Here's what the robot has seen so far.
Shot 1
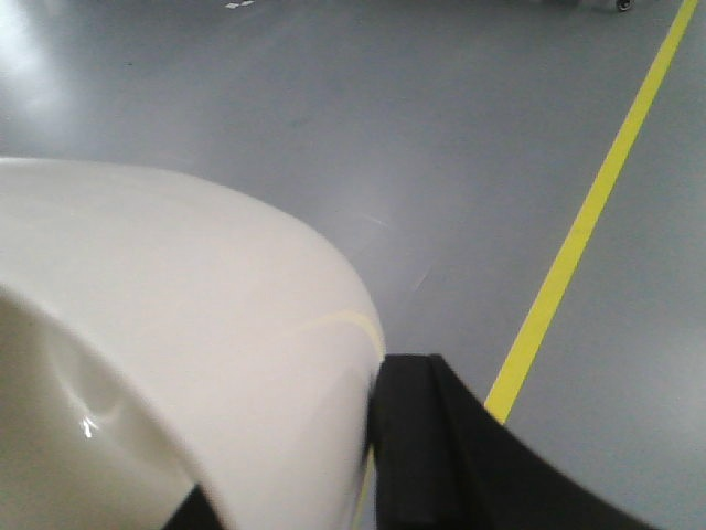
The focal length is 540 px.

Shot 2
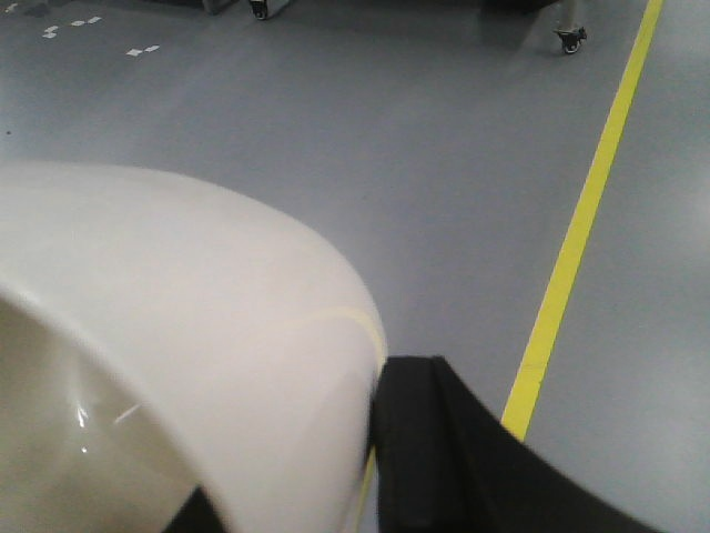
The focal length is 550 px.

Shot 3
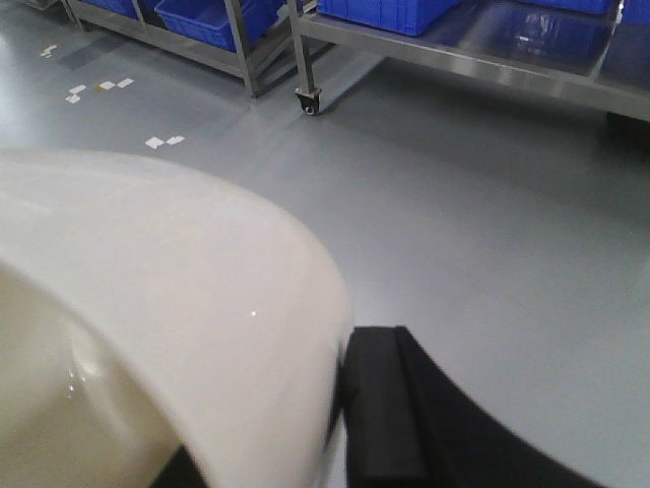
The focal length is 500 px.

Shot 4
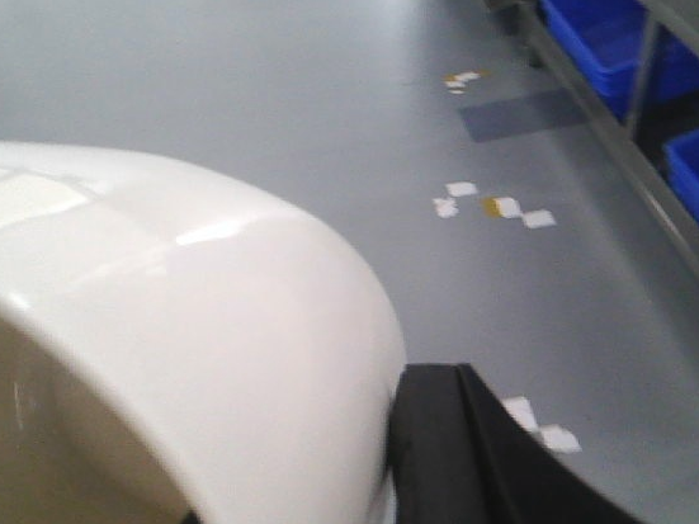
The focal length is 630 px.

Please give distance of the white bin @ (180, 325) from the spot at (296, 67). About 2.28 m.
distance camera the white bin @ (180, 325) About 0.09 m.
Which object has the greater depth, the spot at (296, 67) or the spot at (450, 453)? The spot at (296, 67).
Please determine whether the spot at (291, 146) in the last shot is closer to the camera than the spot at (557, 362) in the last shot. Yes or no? No.
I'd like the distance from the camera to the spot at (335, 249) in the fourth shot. About 0.14 m.
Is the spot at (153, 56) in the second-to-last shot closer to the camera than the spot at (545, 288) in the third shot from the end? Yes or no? No.
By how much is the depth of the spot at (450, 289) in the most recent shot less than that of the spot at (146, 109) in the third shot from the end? 0.82 m.
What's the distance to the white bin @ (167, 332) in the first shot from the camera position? About 0.08 m.
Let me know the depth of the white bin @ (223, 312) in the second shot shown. About 0.09 m.
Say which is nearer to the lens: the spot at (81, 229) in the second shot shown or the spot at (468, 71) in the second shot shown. The spot at (81, 229) in the second shot shown.
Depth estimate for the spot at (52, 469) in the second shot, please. About 0.16 m.
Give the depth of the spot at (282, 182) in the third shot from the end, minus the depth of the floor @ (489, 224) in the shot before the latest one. 0.36 m.
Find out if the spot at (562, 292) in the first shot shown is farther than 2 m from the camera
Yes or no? No.
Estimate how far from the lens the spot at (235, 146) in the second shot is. About 1.99 m.
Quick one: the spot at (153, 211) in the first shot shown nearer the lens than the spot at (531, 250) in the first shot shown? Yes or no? Yes.
